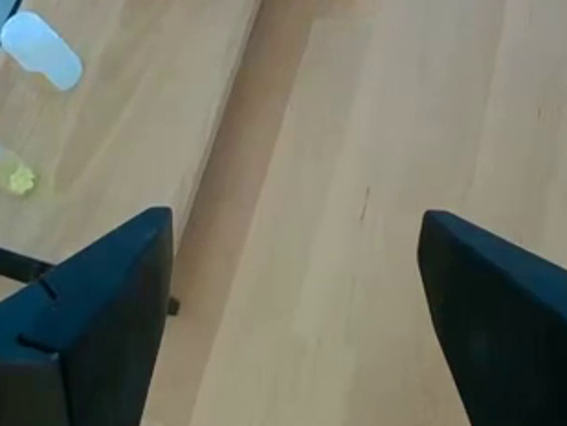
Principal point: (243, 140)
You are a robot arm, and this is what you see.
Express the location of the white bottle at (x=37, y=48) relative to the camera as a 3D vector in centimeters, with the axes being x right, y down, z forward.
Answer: -14.0, -6.1, 40.1
